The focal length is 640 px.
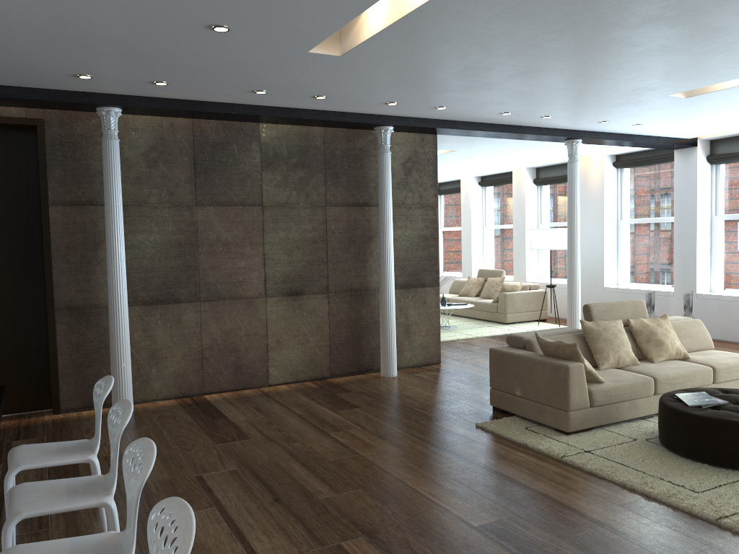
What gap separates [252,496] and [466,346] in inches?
229

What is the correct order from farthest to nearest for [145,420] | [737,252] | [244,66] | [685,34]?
1. [737,252]
2. [145,420]
3. [244,66]
4. [685,34]

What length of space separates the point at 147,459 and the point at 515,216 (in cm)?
1179

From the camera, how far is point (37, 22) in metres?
3.94

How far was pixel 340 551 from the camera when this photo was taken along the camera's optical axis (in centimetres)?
332

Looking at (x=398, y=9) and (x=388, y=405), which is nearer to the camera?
(x=398, y=9)

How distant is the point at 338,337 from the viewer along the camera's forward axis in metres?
7.48

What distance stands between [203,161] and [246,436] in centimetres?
296

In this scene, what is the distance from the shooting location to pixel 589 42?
464 centimetres

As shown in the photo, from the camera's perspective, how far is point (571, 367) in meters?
5.05

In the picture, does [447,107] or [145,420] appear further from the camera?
[447,107]

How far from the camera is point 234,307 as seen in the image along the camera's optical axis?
22.6 ft

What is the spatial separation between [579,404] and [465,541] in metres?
2.10

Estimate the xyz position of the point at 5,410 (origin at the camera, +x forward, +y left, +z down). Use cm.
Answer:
(615, 350, 129)

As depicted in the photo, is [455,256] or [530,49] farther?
[455,256]

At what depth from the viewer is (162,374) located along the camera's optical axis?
259 inches

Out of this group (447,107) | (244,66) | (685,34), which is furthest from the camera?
(447,107)

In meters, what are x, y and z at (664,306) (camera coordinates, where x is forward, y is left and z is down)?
(10.27, -4.73, 0.47)

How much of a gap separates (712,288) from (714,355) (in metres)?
4.07

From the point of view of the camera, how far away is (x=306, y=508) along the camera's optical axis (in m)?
3.85

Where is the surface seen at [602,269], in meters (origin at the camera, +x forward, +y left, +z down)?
(11.37, -4.13, -0.13)

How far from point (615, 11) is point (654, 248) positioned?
7.60 metres

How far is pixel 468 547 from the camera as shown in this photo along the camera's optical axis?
333cm
